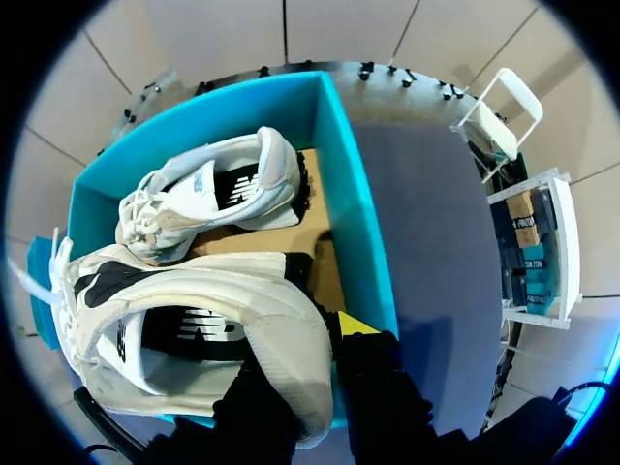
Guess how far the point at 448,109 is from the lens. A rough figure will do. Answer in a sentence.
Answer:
The point at 448,109 has a depth from the camera of 129 centimeters.
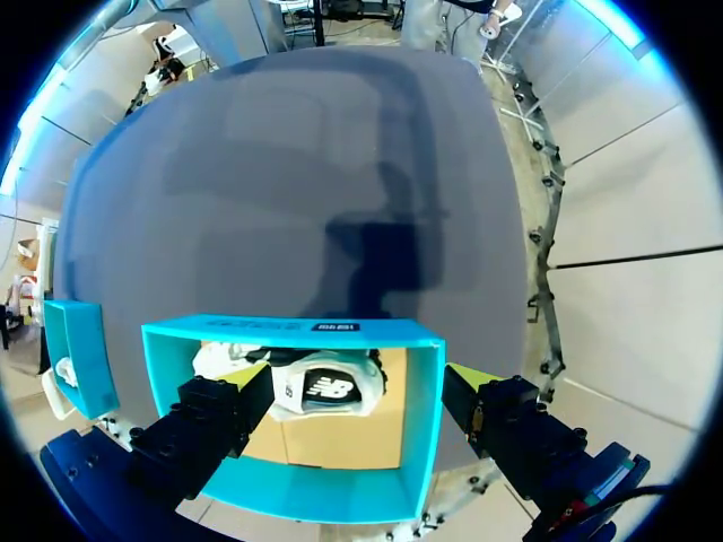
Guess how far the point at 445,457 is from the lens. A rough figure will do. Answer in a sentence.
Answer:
The point at 445,457 has a depth from the camera of 34 centimeters.
